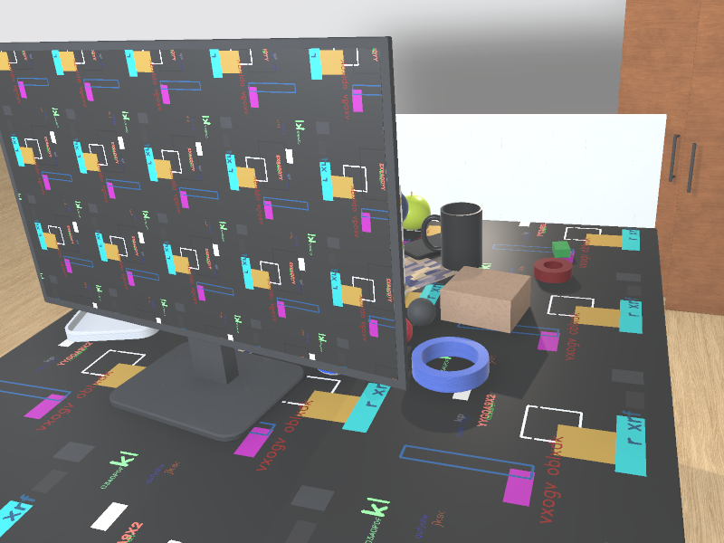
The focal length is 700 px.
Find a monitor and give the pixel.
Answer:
(216, 210)

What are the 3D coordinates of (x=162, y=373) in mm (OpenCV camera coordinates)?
(-273, 139, 963)

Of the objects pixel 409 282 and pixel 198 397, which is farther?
pixel 409 282

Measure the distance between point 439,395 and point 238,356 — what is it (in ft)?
0.960

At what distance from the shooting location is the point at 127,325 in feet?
3.666

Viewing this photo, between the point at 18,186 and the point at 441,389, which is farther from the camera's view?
the point at 18,186

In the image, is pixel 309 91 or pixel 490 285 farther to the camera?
pixel 490 285

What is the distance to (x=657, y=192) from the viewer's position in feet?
5.063

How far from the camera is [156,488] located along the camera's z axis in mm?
764

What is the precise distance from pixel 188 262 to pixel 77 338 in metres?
0.340

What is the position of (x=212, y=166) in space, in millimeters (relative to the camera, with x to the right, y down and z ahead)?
(-165, -116, 774)

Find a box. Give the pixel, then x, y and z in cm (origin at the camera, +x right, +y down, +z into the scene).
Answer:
[485,299], at (17.8, 4.0, 101.3)

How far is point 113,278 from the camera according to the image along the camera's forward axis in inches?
36.92

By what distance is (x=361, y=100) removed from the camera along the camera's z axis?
65.2cm

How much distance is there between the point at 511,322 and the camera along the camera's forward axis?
1014mm

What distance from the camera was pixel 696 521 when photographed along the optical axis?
1608 millimetres

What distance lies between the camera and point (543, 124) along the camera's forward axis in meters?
1.564

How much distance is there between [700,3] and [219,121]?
1.901m

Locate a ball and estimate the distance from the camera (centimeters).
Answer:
(421,311), 102.9 centimeters

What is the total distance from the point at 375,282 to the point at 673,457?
0.370m
